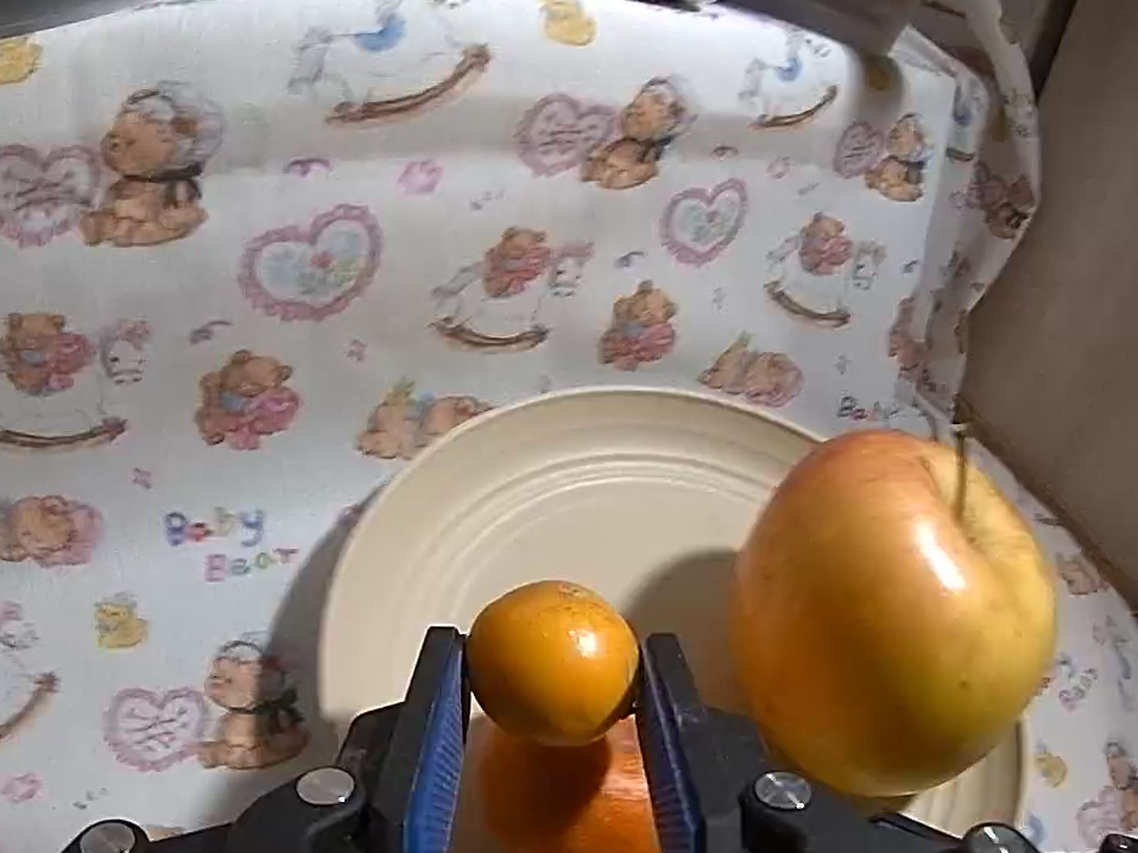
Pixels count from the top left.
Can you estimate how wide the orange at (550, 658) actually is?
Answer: 0.027 m
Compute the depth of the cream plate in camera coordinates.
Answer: 0.231 m
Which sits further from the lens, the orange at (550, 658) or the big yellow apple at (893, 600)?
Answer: the big yellow apple
